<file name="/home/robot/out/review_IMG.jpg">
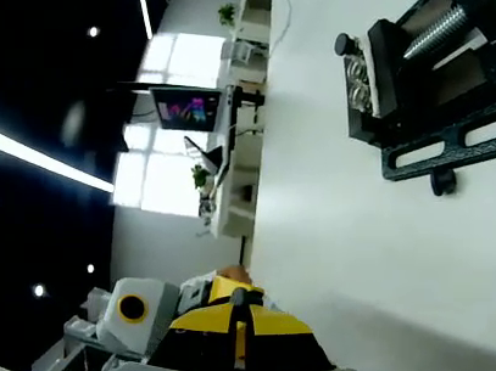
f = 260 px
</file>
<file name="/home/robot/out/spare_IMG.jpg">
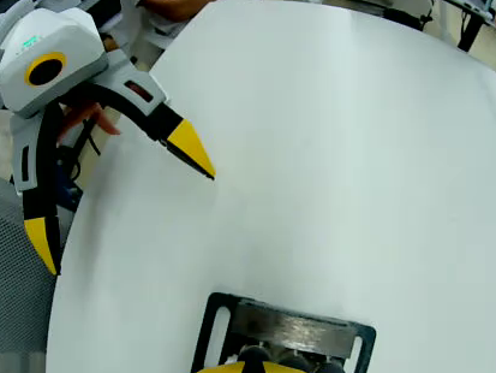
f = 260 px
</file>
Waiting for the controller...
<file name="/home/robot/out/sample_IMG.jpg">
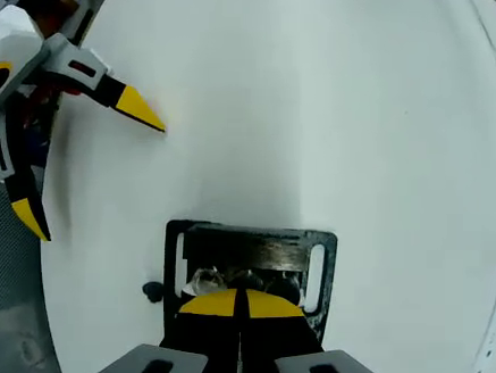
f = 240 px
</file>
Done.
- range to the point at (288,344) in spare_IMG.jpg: 130 mm.
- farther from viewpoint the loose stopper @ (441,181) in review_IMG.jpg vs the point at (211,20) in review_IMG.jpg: The point at (211,20) in review_IMG.jpg.
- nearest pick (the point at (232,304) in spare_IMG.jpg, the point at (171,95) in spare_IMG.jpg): The point at (232,304) in spare_IMG.jpg.
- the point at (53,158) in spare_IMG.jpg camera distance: 157 mm.
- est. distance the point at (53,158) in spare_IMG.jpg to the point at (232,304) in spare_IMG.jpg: 185 mm.
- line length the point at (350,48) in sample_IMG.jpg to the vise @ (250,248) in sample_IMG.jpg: 210 mm.
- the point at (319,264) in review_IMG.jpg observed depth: 298 mm.
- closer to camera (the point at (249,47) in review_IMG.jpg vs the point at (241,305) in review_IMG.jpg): The point at (241,305) in review_IMG.jpg.
